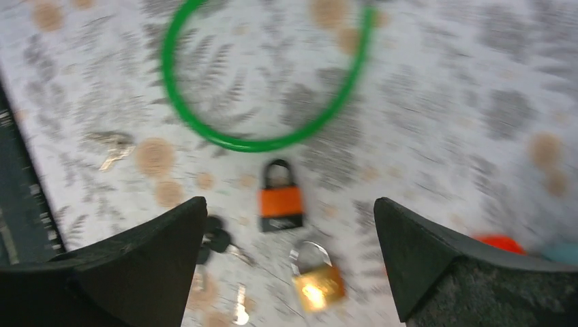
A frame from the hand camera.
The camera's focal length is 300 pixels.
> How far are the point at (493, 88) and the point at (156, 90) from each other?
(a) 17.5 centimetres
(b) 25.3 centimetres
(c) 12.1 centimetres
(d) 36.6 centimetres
d
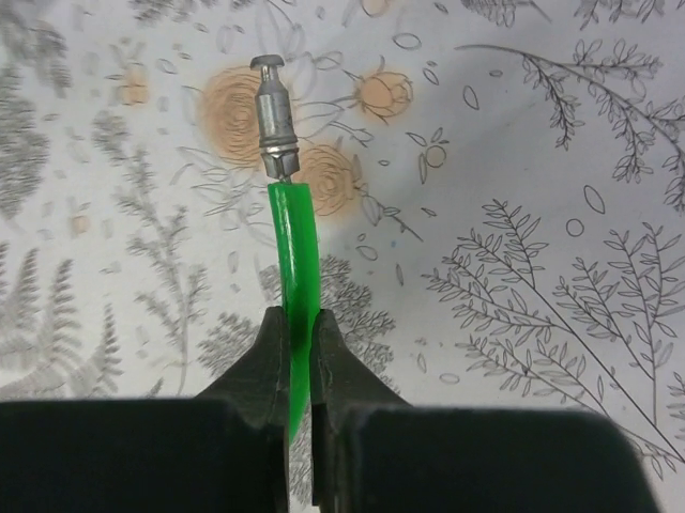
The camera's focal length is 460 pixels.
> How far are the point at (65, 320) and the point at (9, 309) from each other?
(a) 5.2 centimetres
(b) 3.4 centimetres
b
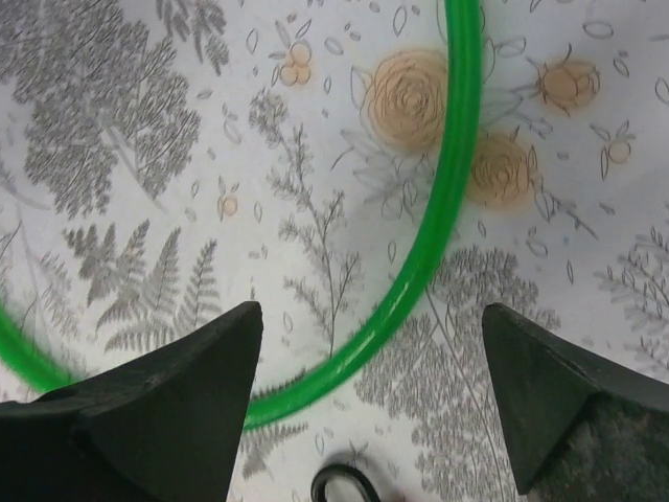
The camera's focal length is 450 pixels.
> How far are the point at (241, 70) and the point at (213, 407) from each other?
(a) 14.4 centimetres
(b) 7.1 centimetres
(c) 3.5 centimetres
a
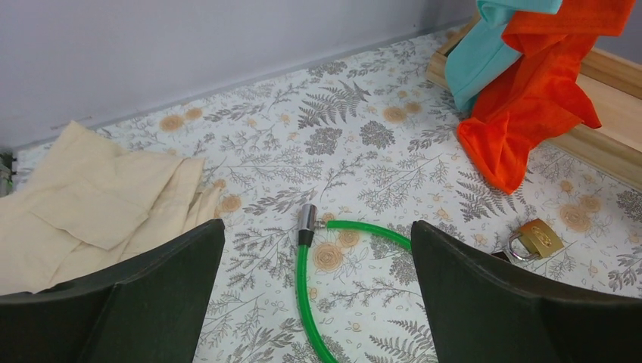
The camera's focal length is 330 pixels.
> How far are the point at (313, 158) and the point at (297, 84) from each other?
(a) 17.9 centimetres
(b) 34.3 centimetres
a
